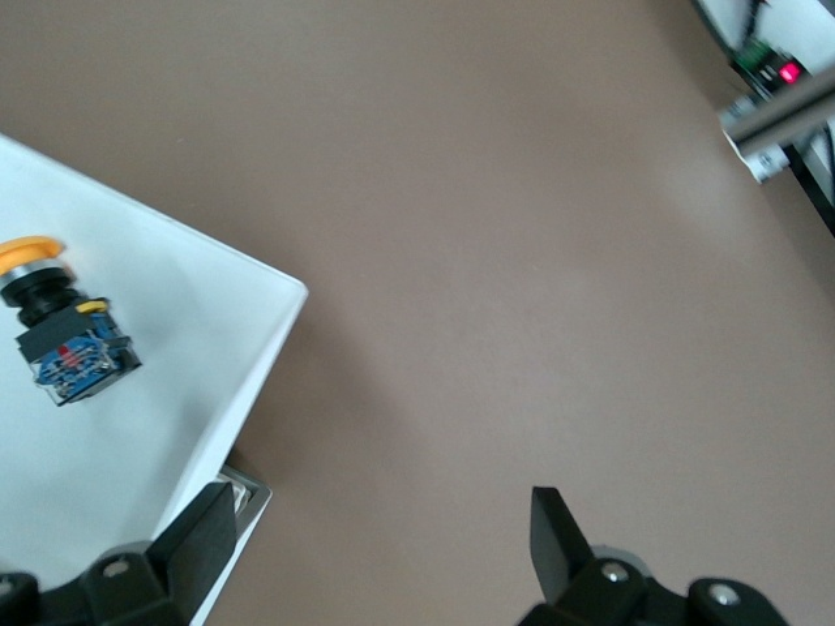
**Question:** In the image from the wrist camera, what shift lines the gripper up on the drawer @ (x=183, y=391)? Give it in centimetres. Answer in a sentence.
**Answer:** To aim the arm at the drawer @ (x=183, y=391), jog it 11.9 centimeters to the left and 0.4 centimeters up.

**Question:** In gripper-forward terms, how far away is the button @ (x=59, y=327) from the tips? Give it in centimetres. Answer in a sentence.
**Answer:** Along the gripper's pointing direction, the button @ (x=59, y=327) lies ahead of the fingertips by 8.7 centimeters.

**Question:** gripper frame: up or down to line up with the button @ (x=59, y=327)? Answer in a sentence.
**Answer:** For pointing at the button @ (x=59, y=327), the required vertical shift in gripper coordinates is up.

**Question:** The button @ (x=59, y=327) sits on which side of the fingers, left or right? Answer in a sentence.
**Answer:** The button @ (x=59, y=327) is positioned to the gripper's left.

